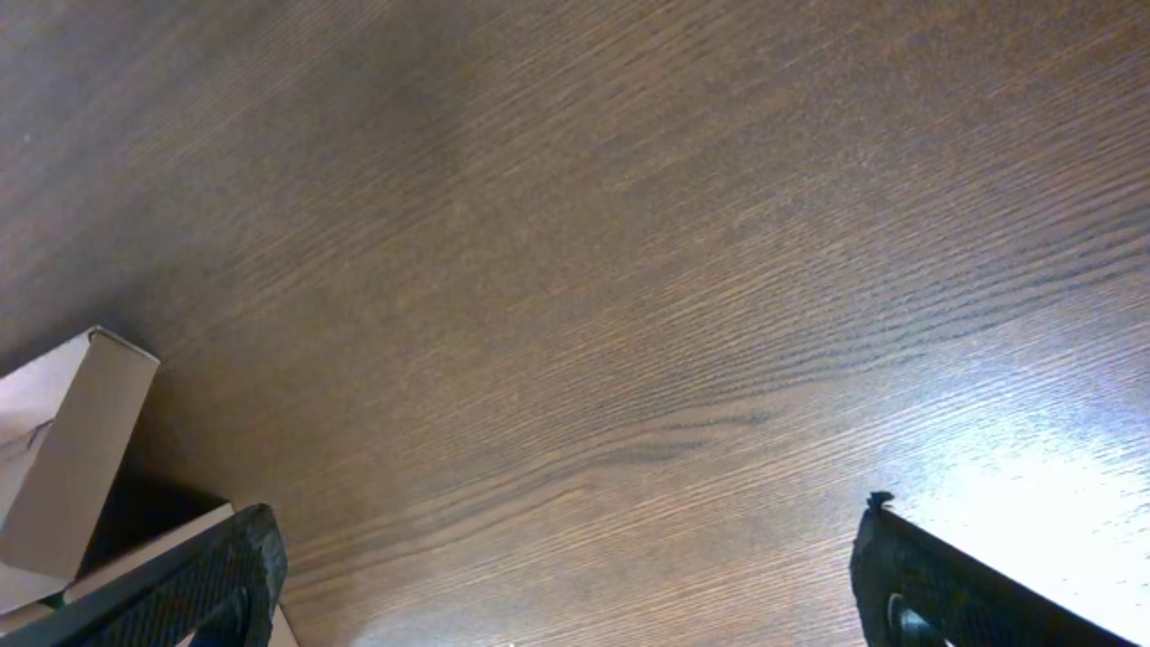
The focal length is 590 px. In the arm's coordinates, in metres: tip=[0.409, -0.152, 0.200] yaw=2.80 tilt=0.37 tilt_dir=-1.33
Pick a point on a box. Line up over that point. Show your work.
Box: at (74, 394)
Going straight down, the gripper lands at: (657, 342)
Offset right in the image ≈ -0.304 m
Offset up in the image ≈ -0.033 m
Image right, in the arm's axes = (cos(yaw), sin(yaw)) = (cos(2.80), sin(2.80)) = (-0.942, 0.335)
Image up, in the arm's axes = (-sin(yaw), cos(yaw)) = (-0.335, -0.942)
Move = offset right * image right + offset up * image up = -0.304 * (-0.942, 0.335) + (-0.033) * (-0.335, -0.942) = (0.297, -0.071) m
Target = tip + move = (0.409, -0.152) + (0.297, -0.071) = (0.706, -0.223) m
Length of the move = sqrt(0.297^2 + (-0.071)^2) = 0.305 m
Already lined up (within 0.02 m)? 0.305 >= 0.02, so no
